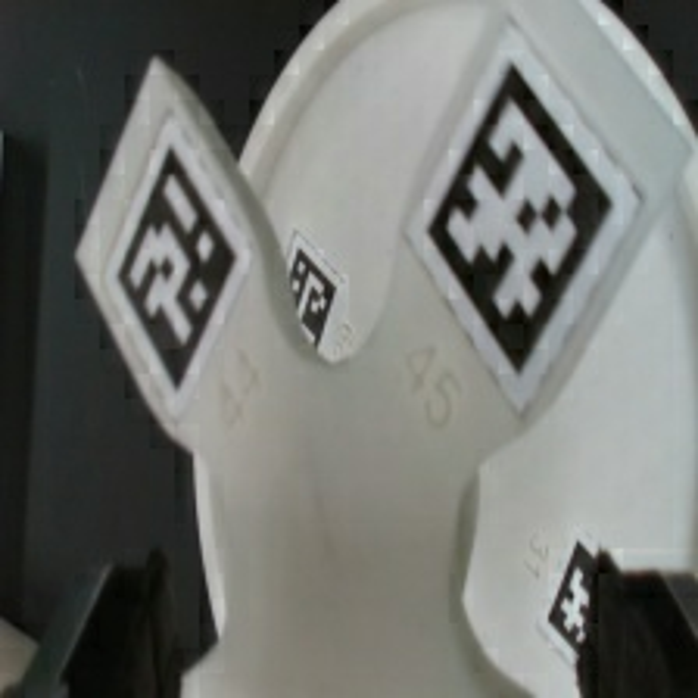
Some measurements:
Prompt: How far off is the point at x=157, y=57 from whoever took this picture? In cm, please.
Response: 24.0

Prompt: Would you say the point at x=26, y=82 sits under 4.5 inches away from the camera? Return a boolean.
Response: False

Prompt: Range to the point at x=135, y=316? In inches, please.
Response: 4.1

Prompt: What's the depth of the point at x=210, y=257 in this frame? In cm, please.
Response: 9.8

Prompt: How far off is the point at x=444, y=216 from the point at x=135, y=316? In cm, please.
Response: 6.5

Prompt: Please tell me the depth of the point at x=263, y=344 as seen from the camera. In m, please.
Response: 0.095

